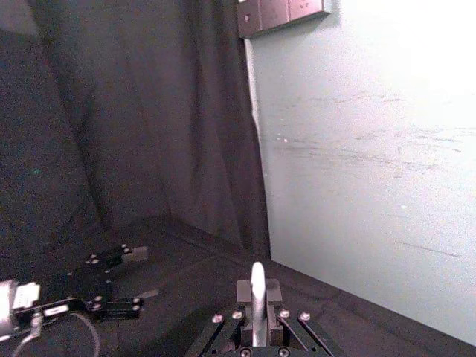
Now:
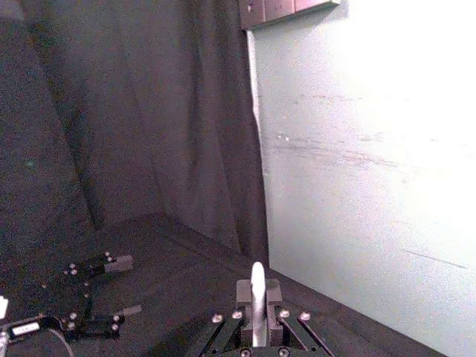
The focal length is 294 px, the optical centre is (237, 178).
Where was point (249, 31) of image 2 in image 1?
[247, 39]
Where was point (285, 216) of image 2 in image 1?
[285, 214]
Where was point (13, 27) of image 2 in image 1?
[26, 40]
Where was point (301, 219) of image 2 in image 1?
[301, 216]
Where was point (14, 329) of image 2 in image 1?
[46, 311]
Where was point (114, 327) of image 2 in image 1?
[135, 308]
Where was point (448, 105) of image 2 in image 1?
[435, 104]
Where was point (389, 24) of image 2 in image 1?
[379, 30]
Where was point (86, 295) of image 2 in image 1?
[107, 281]
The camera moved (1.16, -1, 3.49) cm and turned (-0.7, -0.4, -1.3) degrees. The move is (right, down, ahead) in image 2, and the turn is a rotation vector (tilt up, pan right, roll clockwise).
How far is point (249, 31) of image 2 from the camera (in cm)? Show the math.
In image 1: (247, 39)
Lens distortion: small
With the camera's turn undone = (247, 39) rotated by (0.7, 0.4, 1.3) degrees = (252, 35)
Shift in y = 35 - 31 = 4 px, too small to triangulate
Depth by eye ≈ 79.3 cm
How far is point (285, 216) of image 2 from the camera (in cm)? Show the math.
In image 1: (285, 214)
Lens distortion: small
With the camera's turn undone = (285, 214) rotated by (0.7, 0.4, 1.3) degrees = (286, 212)
Shift in y = 212 - 216 = -4 px, too small to triangulate
Depth by eye ≈ 89.9 cm
